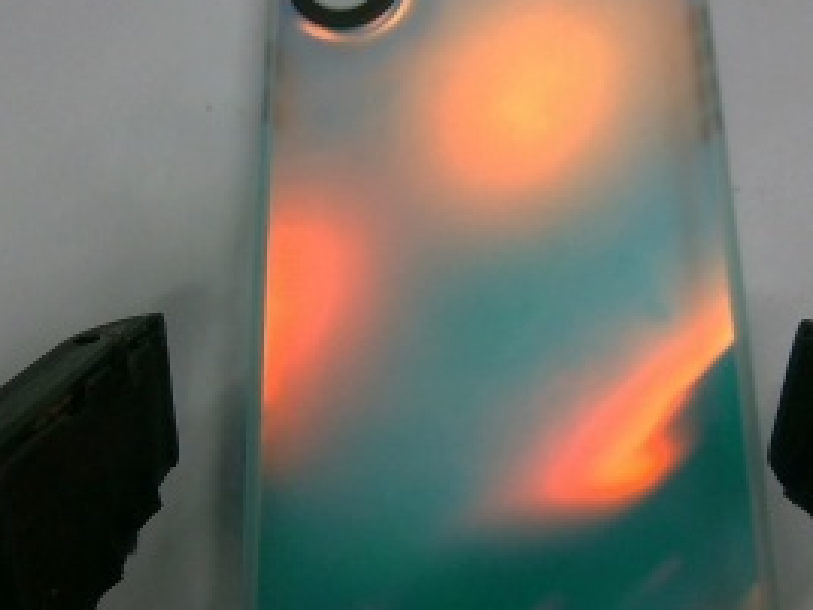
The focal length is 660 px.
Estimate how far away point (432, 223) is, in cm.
10.8
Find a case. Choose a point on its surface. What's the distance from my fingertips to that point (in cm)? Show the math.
Where the fingertips would meet: at (469, 366), depth ≈ 11.4 cm
Case: at (499, 356), depth ≈ 9.9 cm
Ahead = object depth - fingertip depth = 9.9 - 11.4 = -1.5 cm
Right of the fingertips ≈ 0.3 cm
Down from the fingertips ≈ -0.2 cm
Straight-line distance = √(ahead² + right² + down²) = √((-1.5)² + 0.3² + (-0.2)²) = 1.5 cm
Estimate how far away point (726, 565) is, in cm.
9.4
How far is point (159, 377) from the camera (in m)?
0.091
